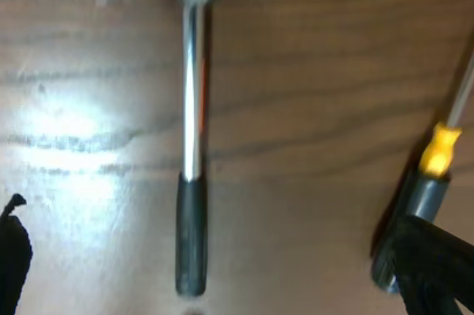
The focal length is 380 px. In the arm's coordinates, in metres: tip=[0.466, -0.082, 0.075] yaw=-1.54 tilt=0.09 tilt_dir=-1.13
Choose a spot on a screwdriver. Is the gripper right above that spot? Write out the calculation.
Screwdriver: pixel (426, 179)
Where the gripper would land: (192, 116)
Error right in the picture ~ 0.109 m
Error up in the picture ~ -0.029 m
Picture right, in the arm's axes = (cos(yaw), sin(yaw)) = (cos(-1.54), sin(-1.54)) = (0.031, -1.000)
Picture up, in the arm's axes = (-sin(yaw), cos(yaw)) = (1.000, 0.031)
Move = error right * picture right + error up * picture up = 0.109 * (0.031, -1.000) + (-0.029) * (1.000, 0.031) = (-0.026, -0.110) m
New position = tip + move = (0.466, -0.082) + (-0.026, -0.110) = (0.440, -0.192) m
Length of the move = sqrt((-0.026)**2 + (-0.110)**2) = 0.113 m
Lined up (within 0.02 m)? 0.113 >= 0.02, so no
